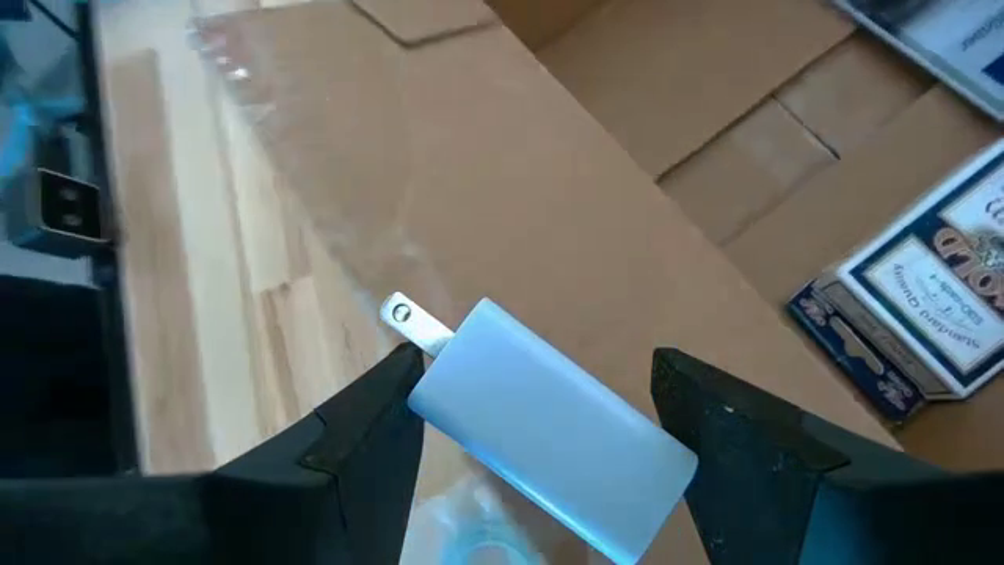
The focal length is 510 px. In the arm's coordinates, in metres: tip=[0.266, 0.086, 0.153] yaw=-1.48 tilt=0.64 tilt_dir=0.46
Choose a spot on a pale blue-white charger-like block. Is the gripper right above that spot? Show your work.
Pale blue-white charger-like block: pixel (552, 410)
Where the gripper would land: (549, 370)
Error right in the picture: about 0.004 m
Error up in the picture: about -0.007 m
Picture right, in the arm's axes = (cos(yaw), sin(yaw)) = (cos(-1.48), sin(-1.48)) = (0.091, -0.996)
Picture up, in the arm's axes = (-sin(yaw), cos(yaw)) = (0.996, 0.091)
Move = error right * picture right + error up * picture up = 0.004 * (0.091, -0.996) + (-0.007) * (0.996, 0.091) = (-0.007, -0.005) m
New position = tip + move = (0.266, 0.086) + (-0.007, -0.005) = (0.259, 0.081) m
Length of the move = sqrt((-0.007)^2 + (-0.005)^2) = 0.009 m
Lined up (within 0.02 m)? 0.009 < 0.02, so yes
